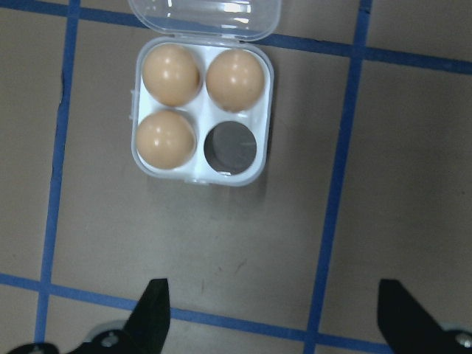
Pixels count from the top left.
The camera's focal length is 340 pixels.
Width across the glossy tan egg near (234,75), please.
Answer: 1.6 inches
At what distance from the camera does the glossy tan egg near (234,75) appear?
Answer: 8.9 inches
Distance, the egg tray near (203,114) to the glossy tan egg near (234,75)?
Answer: 1.8 inches
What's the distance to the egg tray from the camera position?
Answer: 10.2 inches
